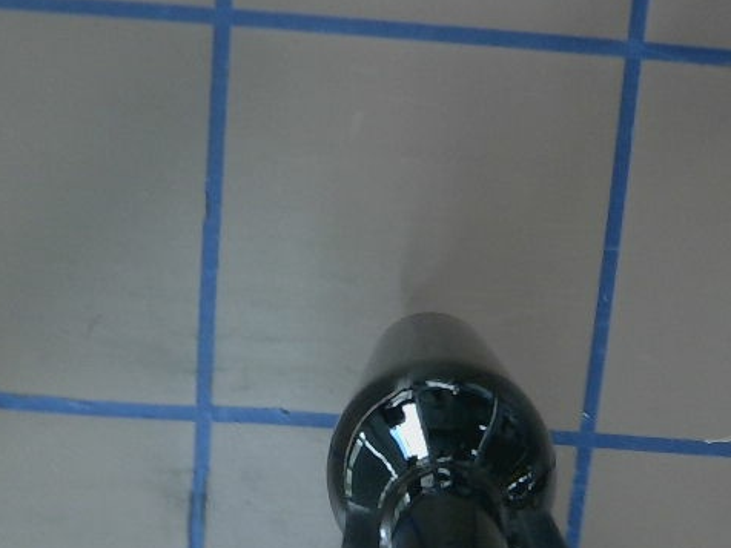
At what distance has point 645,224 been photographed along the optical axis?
425mm

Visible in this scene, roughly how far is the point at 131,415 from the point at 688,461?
353 mm

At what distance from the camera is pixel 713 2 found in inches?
16.14

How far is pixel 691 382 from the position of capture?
0.434m

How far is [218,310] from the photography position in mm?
440

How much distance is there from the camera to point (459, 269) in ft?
1.417

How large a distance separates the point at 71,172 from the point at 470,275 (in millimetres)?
247

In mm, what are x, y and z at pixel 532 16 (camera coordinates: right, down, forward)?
(97, -150, 414)

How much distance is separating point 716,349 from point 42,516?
0.439 meters

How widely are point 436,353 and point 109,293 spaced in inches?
10.51

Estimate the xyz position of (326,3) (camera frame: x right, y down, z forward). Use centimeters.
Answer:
(-2.2, -15.6, 41.8)

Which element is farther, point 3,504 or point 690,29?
point 3,504

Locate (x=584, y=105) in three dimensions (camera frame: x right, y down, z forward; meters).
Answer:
(0.130, -0.100, 0.419)

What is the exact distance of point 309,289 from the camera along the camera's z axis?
436mm

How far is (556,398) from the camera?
1.438ft

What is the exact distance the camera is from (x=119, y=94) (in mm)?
428

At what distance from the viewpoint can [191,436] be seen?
0.449 meters

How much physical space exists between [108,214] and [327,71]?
0.157 meters

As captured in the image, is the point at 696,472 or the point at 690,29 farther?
the point at 696,472

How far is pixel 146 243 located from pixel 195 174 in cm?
5.2
